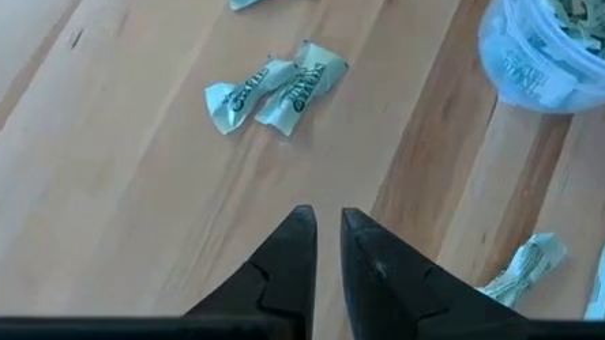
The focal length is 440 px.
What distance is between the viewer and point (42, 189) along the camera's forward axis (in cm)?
25.7

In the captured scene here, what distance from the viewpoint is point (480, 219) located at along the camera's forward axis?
254 millimetres

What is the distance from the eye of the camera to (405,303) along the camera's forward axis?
0.213 ft

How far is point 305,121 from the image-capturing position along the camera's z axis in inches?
10.42

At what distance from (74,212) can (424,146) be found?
0.21 m

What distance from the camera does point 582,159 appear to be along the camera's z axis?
260 mm

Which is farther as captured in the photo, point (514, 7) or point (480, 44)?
point (480, 44)

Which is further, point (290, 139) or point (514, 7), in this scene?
point (290, 139)

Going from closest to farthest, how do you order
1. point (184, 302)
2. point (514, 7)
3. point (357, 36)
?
point (514, 7) < point (184, 302) < point (357, 36)

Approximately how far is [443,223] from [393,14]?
0.13 m

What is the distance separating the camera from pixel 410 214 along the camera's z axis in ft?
0.83

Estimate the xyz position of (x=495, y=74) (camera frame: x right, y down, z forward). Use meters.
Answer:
(0.109, -0.055, 0.250)

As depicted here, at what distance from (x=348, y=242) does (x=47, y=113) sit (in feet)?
0.80

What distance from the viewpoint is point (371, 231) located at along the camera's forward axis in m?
0.09

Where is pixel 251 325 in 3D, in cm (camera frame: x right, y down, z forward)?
(-0.4, 1.3, 3.6)

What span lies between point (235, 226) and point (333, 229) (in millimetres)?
56

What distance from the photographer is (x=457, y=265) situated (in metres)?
0.25

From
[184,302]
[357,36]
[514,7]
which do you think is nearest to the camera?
[514,7]

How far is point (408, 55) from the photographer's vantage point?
0.894 ft

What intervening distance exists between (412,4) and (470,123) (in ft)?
0.28

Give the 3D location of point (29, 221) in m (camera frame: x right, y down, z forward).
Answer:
(-0.160, 0.030, 0.253)

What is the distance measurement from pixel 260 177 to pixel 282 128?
0.03 m

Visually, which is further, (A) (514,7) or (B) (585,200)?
(B) (585,200)
